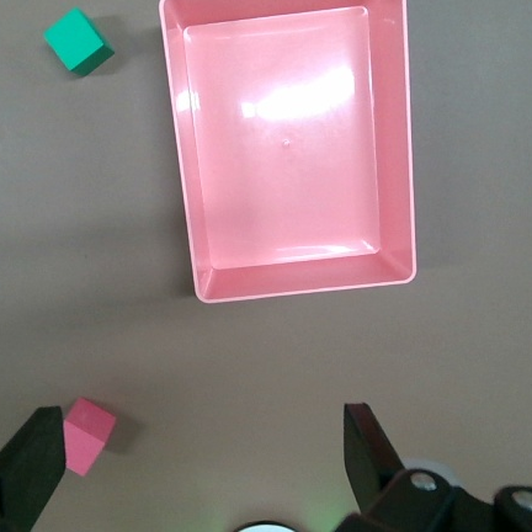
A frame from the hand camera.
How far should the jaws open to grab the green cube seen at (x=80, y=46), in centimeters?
5.3 cm

